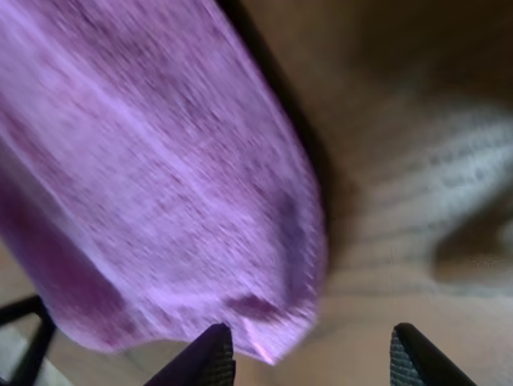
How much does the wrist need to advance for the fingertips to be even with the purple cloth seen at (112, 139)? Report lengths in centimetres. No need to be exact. 6 cm
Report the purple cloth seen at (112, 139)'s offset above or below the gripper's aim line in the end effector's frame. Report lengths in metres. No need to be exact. 0.04 m up
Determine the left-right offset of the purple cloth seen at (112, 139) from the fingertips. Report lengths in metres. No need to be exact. 0.07 m left
